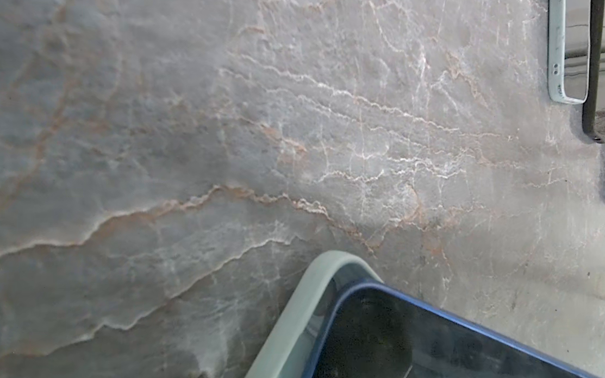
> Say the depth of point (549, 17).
269 millimetres
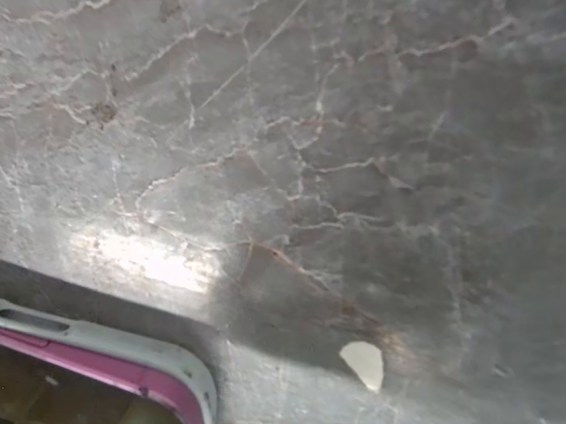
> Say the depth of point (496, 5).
89 millimetres
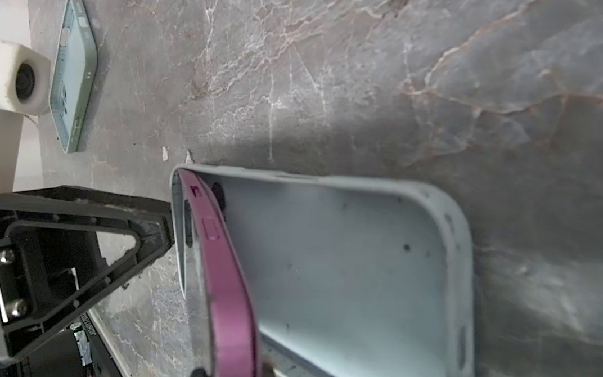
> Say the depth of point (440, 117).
108 millimetres
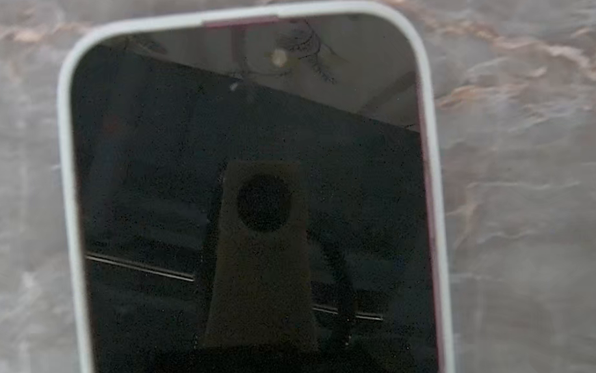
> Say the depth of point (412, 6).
98 millimetres
